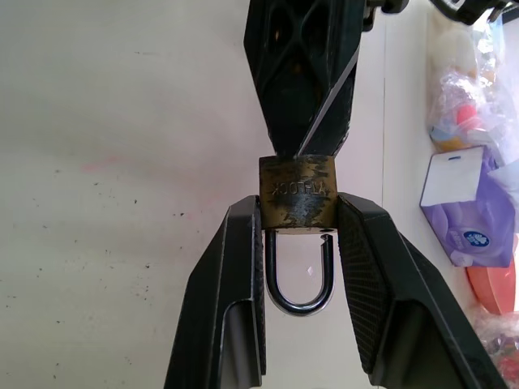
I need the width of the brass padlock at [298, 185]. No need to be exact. 1 in
